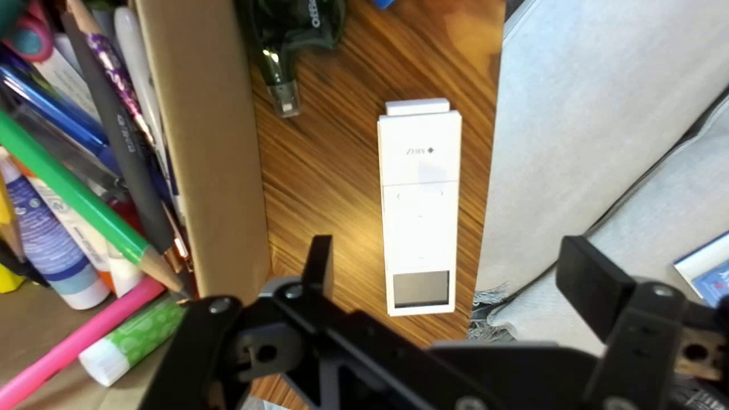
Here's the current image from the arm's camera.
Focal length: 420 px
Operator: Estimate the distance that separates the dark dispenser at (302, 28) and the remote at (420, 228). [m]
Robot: 0.121 m.
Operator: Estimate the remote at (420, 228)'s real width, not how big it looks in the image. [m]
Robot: 0.043 m.
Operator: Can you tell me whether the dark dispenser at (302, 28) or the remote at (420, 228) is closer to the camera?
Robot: The dark dispenser.
